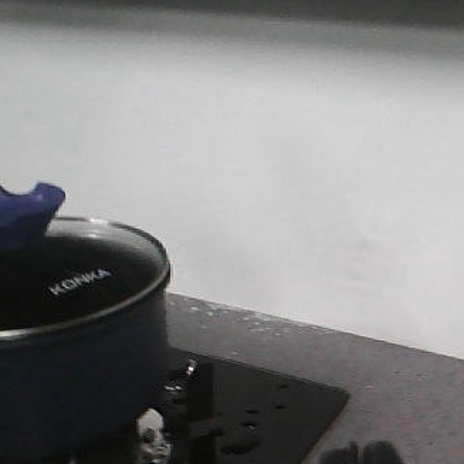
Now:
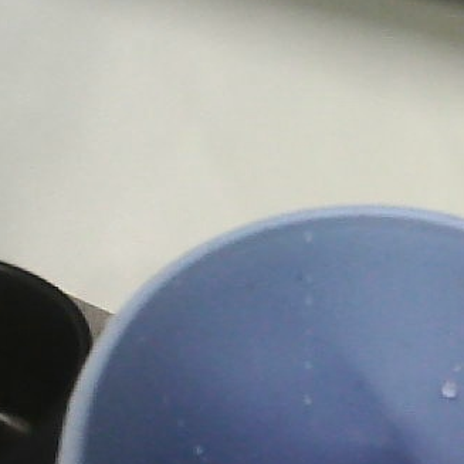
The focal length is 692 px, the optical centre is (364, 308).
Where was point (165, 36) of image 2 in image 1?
[164, 65]
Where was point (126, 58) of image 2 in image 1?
[138, 87]
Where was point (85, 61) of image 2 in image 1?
[107, 94]
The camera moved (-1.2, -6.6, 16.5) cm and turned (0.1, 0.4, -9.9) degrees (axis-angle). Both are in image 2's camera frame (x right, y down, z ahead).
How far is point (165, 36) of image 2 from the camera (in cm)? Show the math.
Match in image 1: (164, 65)
Lens distortion: small
Corrected for the turn = (164, 65) rotated by (-0.1, -0.4, 9.9) degrees = (204, 35)
Shift in x = 204 − 165 = 39 px
Pixels from centre = 204 − 364 = -160 px
Depth = (focal length × move right − pixels from centre × move ahead) ÷ shift = (692 × (-1.2) − (-160) × 16.5) ÷ 39 = (-830.4 − (-2640)) ÷ 39 = 1809.6 ÷ 39 = 46.4 cm
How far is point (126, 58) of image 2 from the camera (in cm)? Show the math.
Match in image 1: (138, 87)
Lens distortion: small
Corrected for the turn = (138, 87) rotated by (-0.1, -0.4, 9.9) degrees = (174, 52)
Shift in x = 174 − 126 = 48 px
Pixels from centre = 174 − 364 = -190 px
Depth = (focal length × move right − pixels from centre × move ahead) ÷ shift = (692 × (-1.2) − (-190) × 16.5) ÷ 48 = (-830.4 − (-3135)) ÷ 48 = 2304.6 ÷ 48 = 48.0 cm
